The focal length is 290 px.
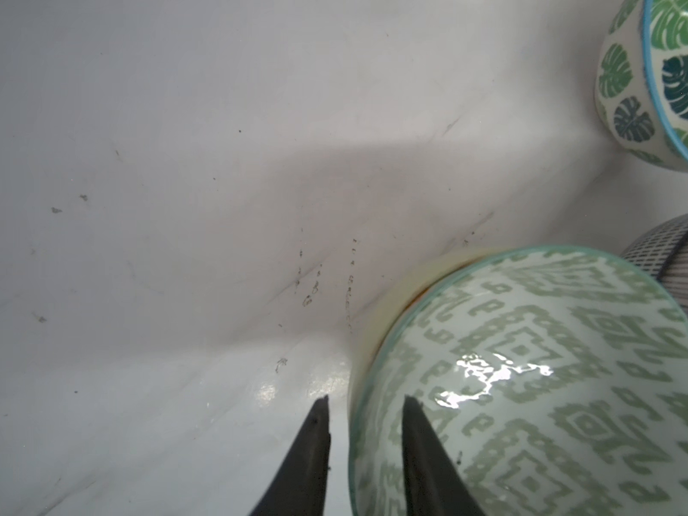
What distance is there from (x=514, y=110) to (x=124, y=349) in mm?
238

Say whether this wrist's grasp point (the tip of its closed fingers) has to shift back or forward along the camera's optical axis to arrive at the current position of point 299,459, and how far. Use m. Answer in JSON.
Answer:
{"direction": "back", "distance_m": 0.024}

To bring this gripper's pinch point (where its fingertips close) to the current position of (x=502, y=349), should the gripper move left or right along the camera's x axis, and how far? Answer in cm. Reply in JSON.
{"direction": "right", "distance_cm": 6.7}

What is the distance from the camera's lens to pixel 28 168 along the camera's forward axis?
0.15 metres

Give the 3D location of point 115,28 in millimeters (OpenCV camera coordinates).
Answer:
(-107, -101, 143)

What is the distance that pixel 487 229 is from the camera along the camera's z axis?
6.25 inches

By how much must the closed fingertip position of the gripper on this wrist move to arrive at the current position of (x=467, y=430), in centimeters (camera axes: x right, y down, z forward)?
(5.3, 2.9, 4.1)

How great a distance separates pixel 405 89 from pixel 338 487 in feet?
0.69

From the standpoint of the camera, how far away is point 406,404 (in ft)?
0.29

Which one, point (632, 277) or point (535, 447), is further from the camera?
point (535, 447)

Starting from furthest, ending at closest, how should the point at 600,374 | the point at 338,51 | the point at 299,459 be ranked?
1. the point at 338,51
2. the point at 600,374
3. the point at 299,459

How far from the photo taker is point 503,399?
0.13 m

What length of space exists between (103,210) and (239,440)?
0.423 ft

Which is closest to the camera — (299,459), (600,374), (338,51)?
(299,459)

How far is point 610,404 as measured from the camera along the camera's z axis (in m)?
0.11

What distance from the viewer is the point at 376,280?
0.16m

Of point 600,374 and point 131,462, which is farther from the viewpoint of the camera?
point 131,462

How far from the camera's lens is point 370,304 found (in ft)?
0.53

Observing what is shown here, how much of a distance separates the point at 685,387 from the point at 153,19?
0.857 ft

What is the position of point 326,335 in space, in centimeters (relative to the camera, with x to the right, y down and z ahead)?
(-0.9, 4.0, 16.1)

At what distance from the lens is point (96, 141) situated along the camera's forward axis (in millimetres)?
147

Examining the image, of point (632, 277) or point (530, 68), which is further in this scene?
point (530, 68)

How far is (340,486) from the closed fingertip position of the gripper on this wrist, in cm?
10.5

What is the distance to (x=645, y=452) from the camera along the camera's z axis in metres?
0.10

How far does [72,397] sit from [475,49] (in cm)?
26.7

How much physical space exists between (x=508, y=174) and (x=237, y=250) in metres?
0.15

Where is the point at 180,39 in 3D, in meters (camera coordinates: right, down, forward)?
(-0.078, -0.099, 0.145)
